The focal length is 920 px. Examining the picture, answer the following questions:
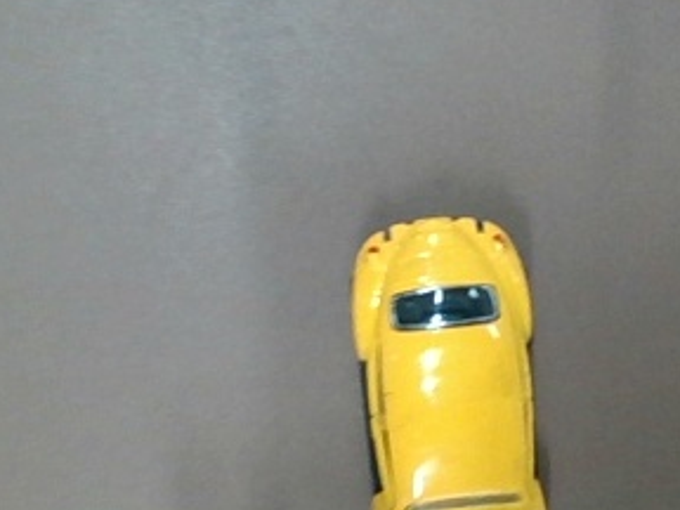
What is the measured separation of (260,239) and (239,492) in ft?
0.240

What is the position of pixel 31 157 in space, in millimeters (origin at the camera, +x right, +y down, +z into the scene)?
(-83, -26, 258)

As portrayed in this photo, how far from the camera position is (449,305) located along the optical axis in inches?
9.06

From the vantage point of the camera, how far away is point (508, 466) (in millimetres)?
228

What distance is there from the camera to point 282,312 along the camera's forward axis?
0.850 ft

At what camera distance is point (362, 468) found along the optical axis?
26.2cm

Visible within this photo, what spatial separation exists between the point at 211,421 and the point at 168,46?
0.104 meters

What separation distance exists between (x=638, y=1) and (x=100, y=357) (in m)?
0.178

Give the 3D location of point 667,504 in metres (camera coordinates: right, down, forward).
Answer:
(0.096, 0.073, 0.257)

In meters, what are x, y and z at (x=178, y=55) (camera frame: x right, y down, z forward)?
(-0.043, -0.053, 0.254)

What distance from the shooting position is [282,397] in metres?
0.261

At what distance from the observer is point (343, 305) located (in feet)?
0.847

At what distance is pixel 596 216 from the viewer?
0.827 ft

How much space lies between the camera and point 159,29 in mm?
254

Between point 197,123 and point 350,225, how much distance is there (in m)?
0.050

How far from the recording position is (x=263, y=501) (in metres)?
0.264

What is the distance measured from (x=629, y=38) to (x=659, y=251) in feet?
0.195

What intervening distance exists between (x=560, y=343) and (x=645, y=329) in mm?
25
